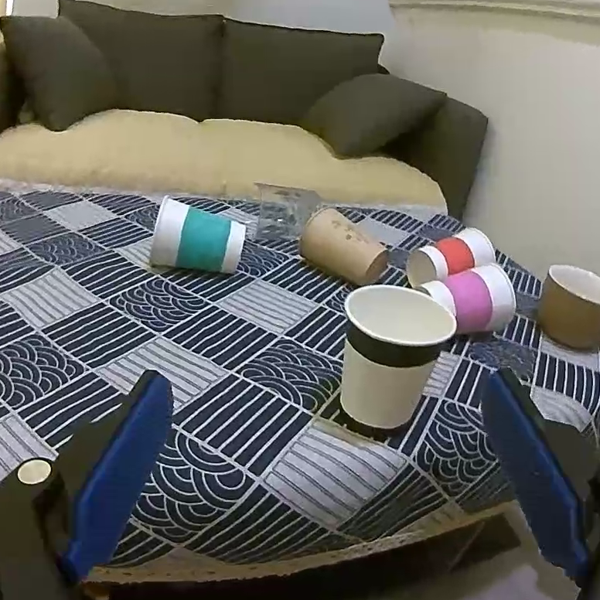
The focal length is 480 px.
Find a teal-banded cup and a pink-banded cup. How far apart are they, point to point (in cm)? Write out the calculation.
Teal-banded cup: at (198, 236), depth ≈ 46.8 cm
Pink-banded cup: at (472, 297), depth ≈ 44.9 cm
Gap across the image ≈ 27.6 cm
Depth gap = 46.8 - 44.9 = 1.9 cm
Total distance = √(gap across the image² + depth gap²) = √(27.6² + 1.9²) = 27.7 cm
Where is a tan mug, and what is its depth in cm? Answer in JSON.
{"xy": [583, 307], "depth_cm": 46.3}
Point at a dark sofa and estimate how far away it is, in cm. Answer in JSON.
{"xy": [204, 97], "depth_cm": 141.3}
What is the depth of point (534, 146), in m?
1.043
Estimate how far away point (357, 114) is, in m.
1.234
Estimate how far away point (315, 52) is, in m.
1.443
